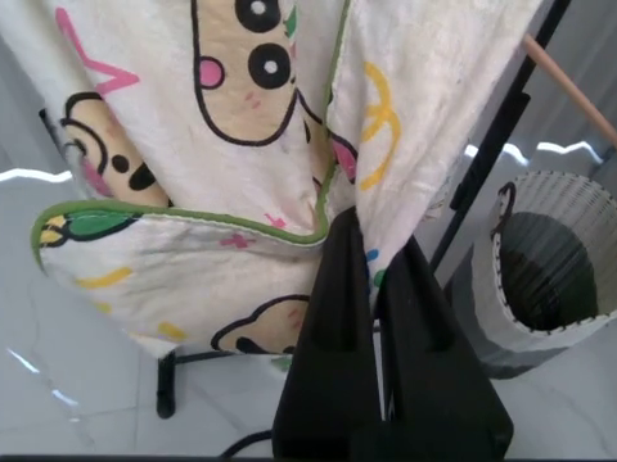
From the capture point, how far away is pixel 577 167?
1709mm

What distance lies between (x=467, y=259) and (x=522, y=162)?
92.4cm

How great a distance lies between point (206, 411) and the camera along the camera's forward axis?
1.053m

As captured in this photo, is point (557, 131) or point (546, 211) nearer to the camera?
point (546, 211)

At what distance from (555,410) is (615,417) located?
0.557ft

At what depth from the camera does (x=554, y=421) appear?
107.3 cm

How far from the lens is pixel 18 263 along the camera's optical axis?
1.258 m

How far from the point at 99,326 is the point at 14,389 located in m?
0.229

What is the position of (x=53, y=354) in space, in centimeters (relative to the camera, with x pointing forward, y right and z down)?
(111.6, -66.4, 32.5)

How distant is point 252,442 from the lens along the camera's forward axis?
1013 millimetres

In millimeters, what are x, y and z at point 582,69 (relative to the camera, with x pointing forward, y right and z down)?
(1442, 991, -583)

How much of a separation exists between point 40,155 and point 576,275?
168.2 centimetres

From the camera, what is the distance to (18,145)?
1386 millimetres

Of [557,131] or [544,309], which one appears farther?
[557,131]

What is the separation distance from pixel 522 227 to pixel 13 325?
4.691ft

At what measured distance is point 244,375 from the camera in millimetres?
1113

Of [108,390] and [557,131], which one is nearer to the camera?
[108,390]

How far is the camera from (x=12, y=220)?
1337mm

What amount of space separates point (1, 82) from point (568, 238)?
5.353ft

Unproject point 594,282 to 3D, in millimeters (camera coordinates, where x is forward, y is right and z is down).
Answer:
(963, 692, 126)

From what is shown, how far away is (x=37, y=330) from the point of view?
1150 millimetres
